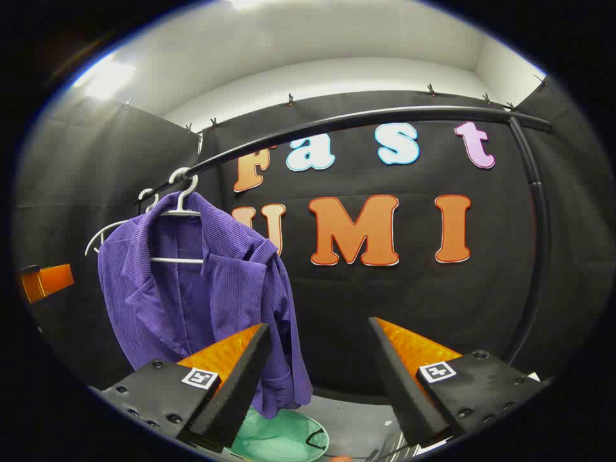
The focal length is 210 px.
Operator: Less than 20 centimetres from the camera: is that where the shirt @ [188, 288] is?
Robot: no
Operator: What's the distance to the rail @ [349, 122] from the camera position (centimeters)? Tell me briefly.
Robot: Depth: 17.5 centimetres.
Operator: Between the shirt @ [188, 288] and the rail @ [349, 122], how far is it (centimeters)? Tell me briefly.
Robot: 43.8 centimetres
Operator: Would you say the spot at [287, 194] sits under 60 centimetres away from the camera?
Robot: no
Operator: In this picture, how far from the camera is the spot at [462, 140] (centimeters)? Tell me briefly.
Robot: 65.1 centimetres or so.
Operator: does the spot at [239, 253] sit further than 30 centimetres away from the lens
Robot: yes
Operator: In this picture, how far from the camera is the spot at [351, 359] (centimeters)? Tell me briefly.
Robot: It's roughly 85.9 centimetres from the lens.
